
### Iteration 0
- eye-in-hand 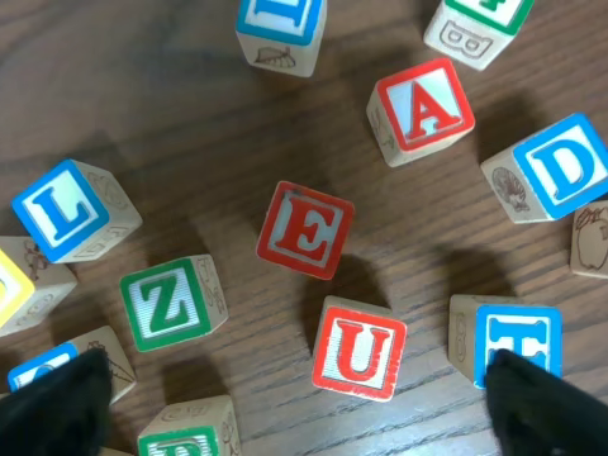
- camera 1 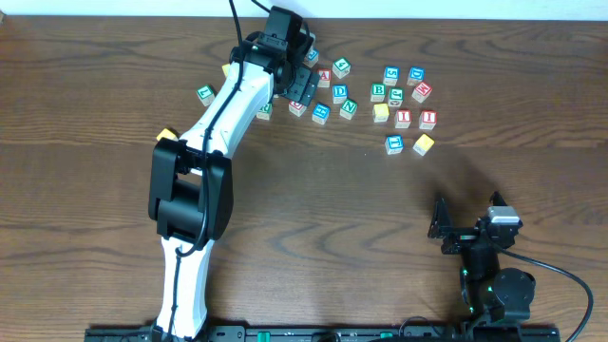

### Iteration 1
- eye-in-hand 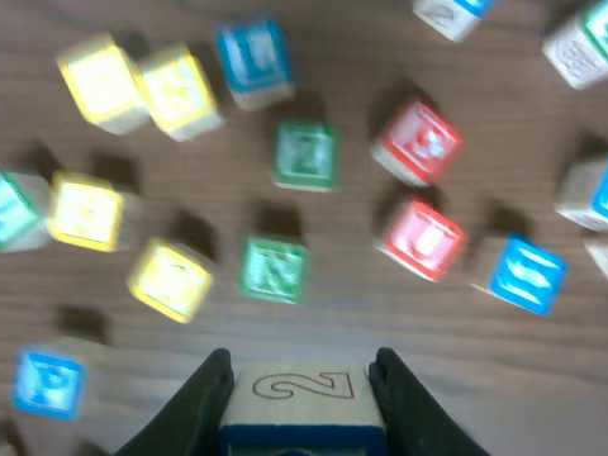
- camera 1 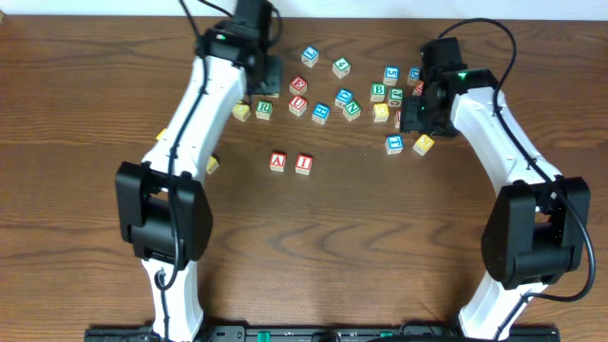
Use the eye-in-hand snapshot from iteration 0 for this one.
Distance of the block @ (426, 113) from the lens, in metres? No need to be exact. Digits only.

0.15

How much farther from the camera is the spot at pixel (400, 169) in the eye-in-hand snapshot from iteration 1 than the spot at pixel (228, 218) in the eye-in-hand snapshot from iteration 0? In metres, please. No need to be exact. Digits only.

0.03

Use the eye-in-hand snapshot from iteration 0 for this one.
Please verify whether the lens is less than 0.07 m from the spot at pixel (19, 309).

No

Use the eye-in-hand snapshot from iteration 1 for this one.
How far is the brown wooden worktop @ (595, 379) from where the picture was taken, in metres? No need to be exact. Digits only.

0.25

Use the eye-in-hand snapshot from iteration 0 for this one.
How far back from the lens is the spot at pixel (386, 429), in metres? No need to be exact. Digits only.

0.18

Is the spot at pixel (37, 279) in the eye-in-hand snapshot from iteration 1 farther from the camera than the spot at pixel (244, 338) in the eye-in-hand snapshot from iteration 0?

Yes

